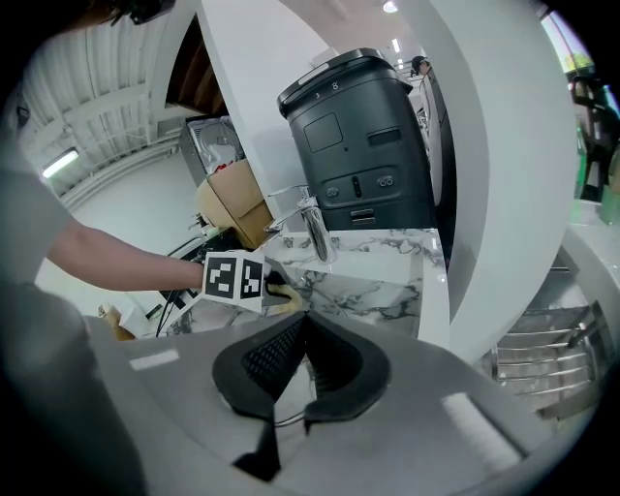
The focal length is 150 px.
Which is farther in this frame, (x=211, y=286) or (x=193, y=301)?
(x=193, y=301)

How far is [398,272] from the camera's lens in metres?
0.229

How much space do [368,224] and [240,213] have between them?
62.9 centimetres

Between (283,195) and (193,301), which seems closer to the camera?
(193,301)

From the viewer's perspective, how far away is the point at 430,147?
65.0 centimetres

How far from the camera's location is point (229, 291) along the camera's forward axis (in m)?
0.160

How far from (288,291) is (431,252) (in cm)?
27.6

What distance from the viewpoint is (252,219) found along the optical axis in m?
0.775

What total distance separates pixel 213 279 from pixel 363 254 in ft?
0.921

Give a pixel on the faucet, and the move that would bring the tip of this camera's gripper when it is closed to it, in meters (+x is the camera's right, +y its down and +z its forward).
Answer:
(312, 226), offset (0.012, -0.085, 0.182)

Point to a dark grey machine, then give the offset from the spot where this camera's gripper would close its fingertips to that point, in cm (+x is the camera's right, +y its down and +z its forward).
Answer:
(358, 144), offset (18.8, -41.2, 36.2)

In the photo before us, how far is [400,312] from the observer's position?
24.1 cm

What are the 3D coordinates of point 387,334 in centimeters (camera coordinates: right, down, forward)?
(4.2, 4.9, 6.5)

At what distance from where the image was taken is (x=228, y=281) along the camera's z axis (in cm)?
16.3

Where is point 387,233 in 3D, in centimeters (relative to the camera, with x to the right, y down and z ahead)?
(15.5, -1.6, 27.4)

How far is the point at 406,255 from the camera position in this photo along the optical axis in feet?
0.837

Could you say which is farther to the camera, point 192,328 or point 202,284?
point 192,328

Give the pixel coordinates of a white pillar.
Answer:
(485, 174)

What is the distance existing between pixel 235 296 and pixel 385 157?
1.943ft

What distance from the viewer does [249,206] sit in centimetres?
74.6
